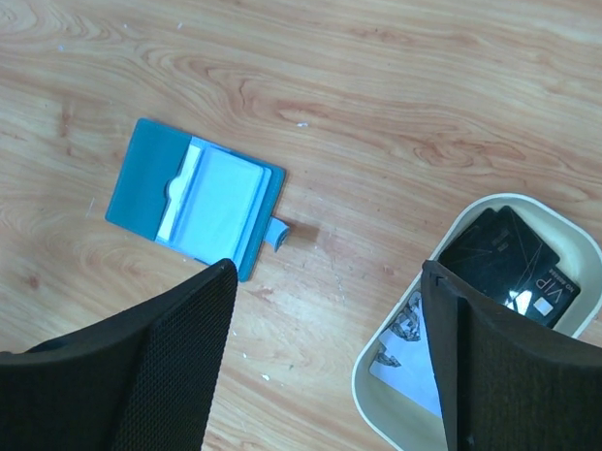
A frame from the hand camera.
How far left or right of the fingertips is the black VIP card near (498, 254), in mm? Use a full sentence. The side-to-side move that centers the gripper on the black VIP card near (498, 254) is 115 mm to the right.
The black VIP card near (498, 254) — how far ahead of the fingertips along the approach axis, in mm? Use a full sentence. Looking down the gripper's axis, the fingertips are behind the black VIP card near (498, 254) by 89 mm.
